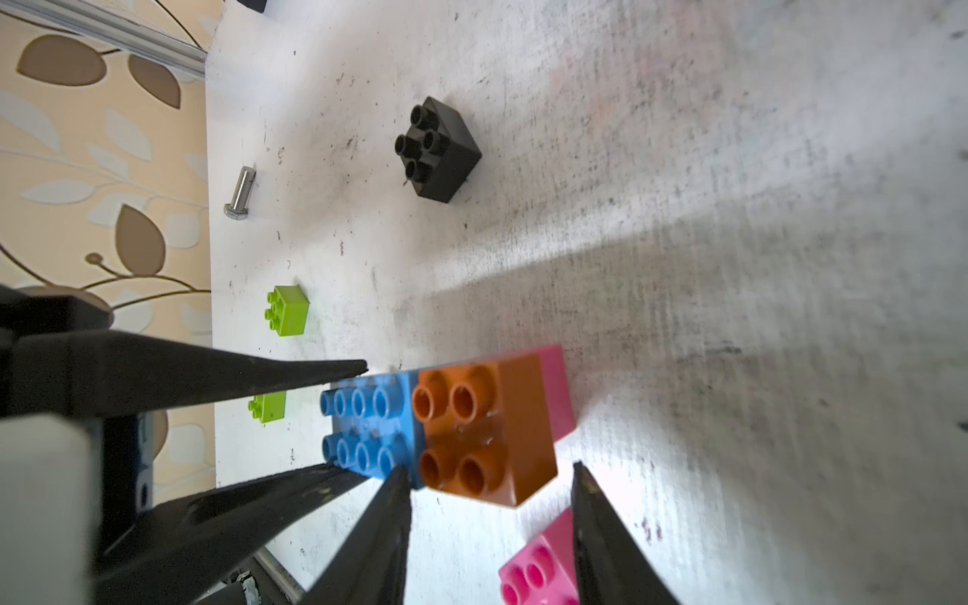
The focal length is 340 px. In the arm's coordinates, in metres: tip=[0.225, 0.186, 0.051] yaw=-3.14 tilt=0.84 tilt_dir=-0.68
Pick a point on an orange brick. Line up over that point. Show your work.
Orange brick: at (485, 429)
Where the gripper would land: (494, 488)
Gap right in the image ≈ -0.001 m
Gap up in the image ≈ 0.016 m
Image right, in the arm's axes = (cos(yaw), sin(yaw)) = (cos(-3.14), sin(-3.14)) = (-1.000, -0.002)
Image up, in the arm's axes = (-sin(yaw), cos(yaw)) = (0.002, -1.000)
Move = gap right × image right + gap up × image up = -0.001 × (-1.000, -0.002) + 0.016 × (0.002, -1.000) = (0.001, -0.016) m
Target = tip + move = (0.225, 0.186) + (0.001, -0.016) = (0.226, 0.170) m
Distance to move = √(0.001² + (-0.016)²) = 0.016 m
Lined up already (within 0.02 m)? 0.016 < 0.02, so yes
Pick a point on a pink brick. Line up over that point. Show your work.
Pink brick: at (558, 387)
Where the gripper would land: (494, 488)
Gap right in the image ≈ -0.003 m
Gap up in the image ≈ 0.020 m
Image right, in the arm's axes = (cos(yaw), sin(yaw)) = (cos(-3.14), sin(-3.14)) = (-1.000, -0.002)
Image up, in the arm's axes = (-sin(yaw), cos(yaw)) = (0.002, -1.000)
Move = gap right × image right + gap up × image up = -0.003 × (-1.000, -0.002) + 0.020 × (0.002, -1.000) = (0.003, -0.020) m
Target = tip + move = (0.225, 0.186) + (0.003, -0.020) = (0.228, 0.166) m
Distance to move = √(0.003² + (-0.020)²) = 0.02022 m
Lined up already (within 0.02 m)? 0.02022 ≥ 0.02, so no
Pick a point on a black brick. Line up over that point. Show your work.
Black brick: at (437, 148)
Where the gripper would land: (494, 488)
Gap right in the image ≈ -0.058 m
Gap up in the image ≈ 0.115 m
Image right, in the arm's axes = (cos(yaw), sin(yaw)) = (cos(-3.14), sin(-3.14)) = (-1.000, -0.002)
Image up, in the arm's axes = (-sin(yaw), cos(yaw)) = (0.002, -1.000)
Move = gap right × image right + gap up × image up = -0.058 × (-1.000, -0.002) + 0.115 × (0.002, -1.000) = (0.058, -0.115) m
Target = tip + move = (0.225, 0.186) + (0.058, -0.115) = (0.283, 0.071) m
Distance to move = √(0.058² + (-0.115)²) = 0.129 m
Lined up already (within 0.02 m)? 0.129 ≥ 0.02, so no
